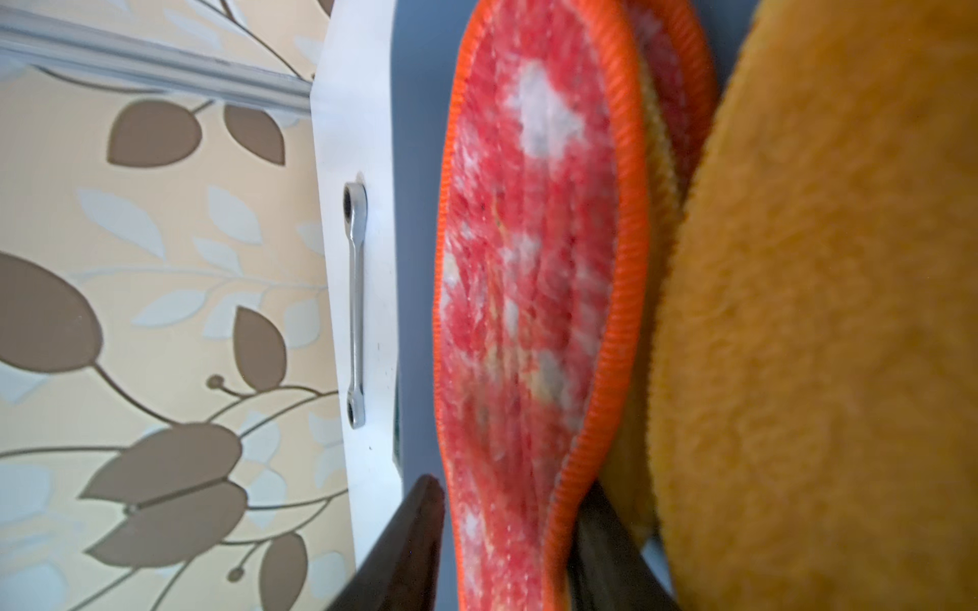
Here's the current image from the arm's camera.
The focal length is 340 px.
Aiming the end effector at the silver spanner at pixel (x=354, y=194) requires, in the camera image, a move up.
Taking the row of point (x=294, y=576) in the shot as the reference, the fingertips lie above it.
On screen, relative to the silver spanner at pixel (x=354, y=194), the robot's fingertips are lower.
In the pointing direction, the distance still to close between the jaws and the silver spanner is 21 cm.
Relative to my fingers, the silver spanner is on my left.
